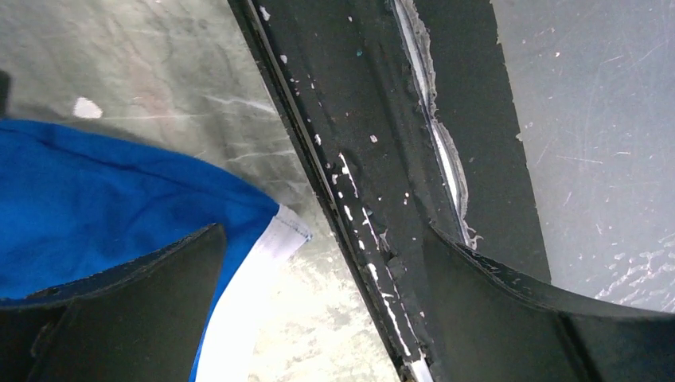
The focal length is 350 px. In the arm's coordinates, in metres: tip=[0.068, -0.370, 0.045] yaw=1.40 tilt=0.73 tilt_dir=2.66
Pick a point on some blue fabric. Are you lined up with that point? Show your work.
Blue fabric: pixel (106, 196)
Where the gripper would land if lowered vertically: (307, 213)
Offset right in the image: about -0.090 m
Offset up in the image: about 0.015 m
Image right, in the arm's axes = (cos(yaw), sin(yaw)) = (cos(1.40), sin(1.40)) = (0.170, 0.985)
Image up, in the arm's axes = (-sin(yaw), cos(yaw)) = (-0.985, 0.170)
Move = offset right * image right + offset up * image up = -0.090 * (0.170, 0.985) + 0.015 * (-0.985, 0.170) = (-0.030, -0.086) m
Goal = tip + move = (0.068, -0.370) + (-0.030, -0.086) = (0.038, -0.456) m
Distance to move = sqrt((-0.030)^2 + (-0.086)^2) = 0.091 m
Lined up (within 0.02 m)? 0.091 >= 0.02, so no
